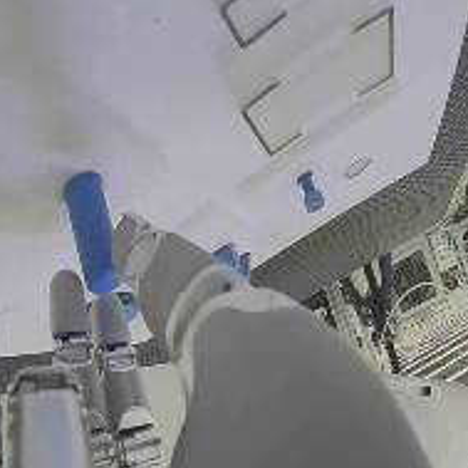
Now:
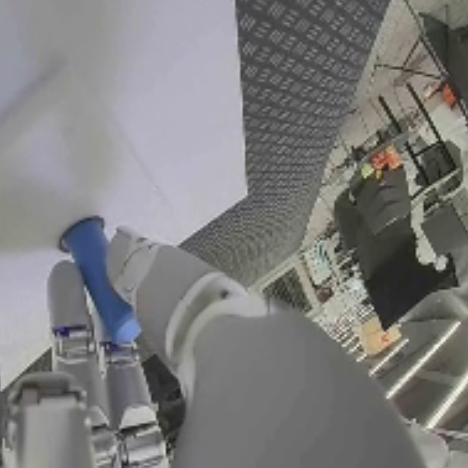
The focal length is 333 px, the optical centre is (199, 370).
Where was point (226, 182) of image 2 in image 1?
[422, 147]
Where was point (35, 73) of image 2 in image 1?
[386, 79]
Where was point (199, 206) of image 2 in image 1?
[404, 161]
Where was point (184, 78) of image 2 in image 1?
[427, 90]
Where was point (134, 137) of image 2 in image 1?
[399, 114]
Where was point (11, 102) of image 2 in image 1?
[374, 88]
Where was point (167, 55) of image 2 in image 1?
[425, 80]
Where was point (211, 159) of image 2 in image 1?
[421, 132]
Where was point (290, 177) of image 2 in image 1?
[454, 150]
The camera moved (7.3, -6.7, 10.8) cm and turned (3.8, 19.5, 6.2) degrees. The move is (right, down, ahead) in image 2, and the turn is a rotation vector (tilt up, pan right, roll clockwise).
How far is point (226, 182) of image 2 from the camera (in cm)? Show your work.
Match in image 1: (422, 147)
Lens distortion: too large to triangulate
Estimated depth ≈ 17.7 cm
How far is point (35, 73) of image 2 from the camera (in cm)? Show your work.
Match in image 1: (386, 79)
Lens distortion: too large to triangulate
Estimated depth ≈ 6.1 cm
